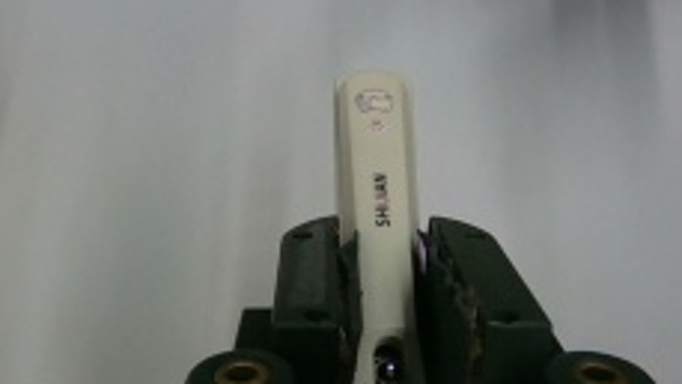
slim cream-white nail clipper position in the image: <376, 150>
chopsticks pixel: not in this picture
